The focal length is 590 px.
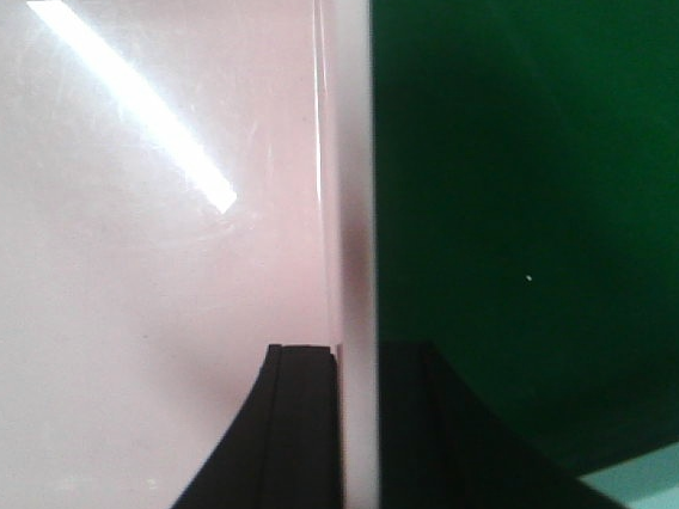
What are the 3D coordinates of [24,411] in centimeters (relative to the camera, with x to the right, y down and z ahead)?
(-10.6, 5.3, 20.5)

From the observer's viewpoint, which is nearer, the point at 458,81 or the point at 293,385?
the point at 293,385

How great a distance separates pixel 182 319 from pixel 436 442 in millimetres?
140

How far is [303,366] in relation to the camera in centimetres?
10.3

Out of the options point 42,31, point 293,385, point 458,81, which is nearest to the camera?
point 293,385

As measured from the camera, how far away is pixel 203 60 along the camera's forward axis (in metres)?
0.197

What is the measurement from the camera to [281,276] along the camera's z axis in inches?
8.06

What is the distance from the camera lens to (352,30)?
0.681ft

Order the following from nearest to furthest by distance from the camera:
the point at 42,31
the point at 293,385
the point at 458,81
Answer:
1. the point at 293,385
2. the point at 42,31
3. the point at 458,81

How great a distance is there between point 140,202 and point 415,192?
0.404 feet

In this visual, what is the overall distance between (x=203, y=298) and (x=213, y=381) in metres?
0.029

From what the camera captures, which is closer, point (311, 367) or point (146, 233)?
point (311, 367)

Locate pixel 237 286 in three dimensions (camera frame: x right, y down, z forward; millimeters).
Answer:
(-35, 11, 205)

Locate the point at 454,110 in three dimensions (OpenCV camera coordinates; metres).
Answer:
(0.053, -0.066, 0.267)

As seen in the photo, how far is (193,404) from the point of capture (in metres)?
0.205

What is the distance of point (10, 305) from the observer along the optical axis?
0.665 ft

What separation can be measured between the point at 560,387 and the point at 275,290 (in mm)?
148

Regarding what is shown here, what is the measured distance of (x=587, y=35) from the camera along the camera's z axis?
11.41 inches

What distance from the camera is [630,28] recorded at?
0.939ft

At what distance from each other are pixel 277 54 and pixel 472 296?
0.141m

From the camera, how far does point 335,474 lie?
76 millimetres

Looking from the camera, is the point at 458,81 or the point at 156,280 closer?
the point at 156,280
